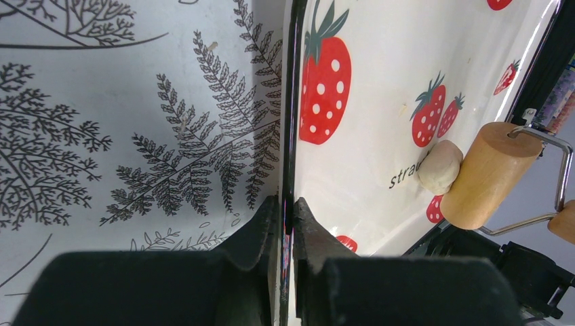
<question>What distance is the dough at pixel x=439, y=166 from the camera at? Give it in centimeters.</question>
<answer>24.7 cm.</answer>
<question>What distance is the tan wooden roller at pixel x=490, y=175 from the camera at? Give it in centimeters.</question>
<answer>22.1 cm.</answer>
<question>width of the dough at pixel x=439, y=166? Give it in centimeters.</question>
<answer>3.0 cm.</answer>
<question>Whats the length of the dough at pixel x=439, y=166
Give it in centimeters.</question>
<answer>4.5 cm.</answer>
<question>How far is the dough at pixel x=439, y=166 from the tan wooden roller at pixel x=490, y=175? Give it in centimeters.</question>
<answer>3.7 cm.</answer>
